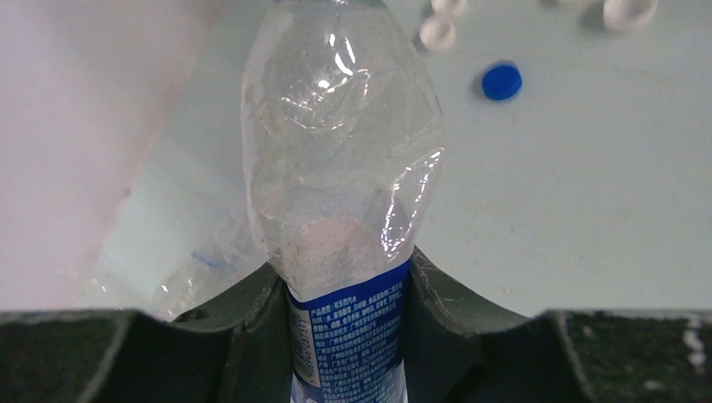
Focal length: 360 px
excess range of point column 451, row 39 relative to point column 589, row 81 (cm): 7
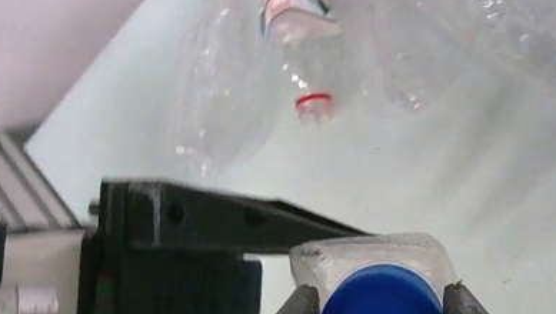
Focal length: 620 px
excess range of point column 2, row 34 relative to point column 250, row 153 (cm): 16
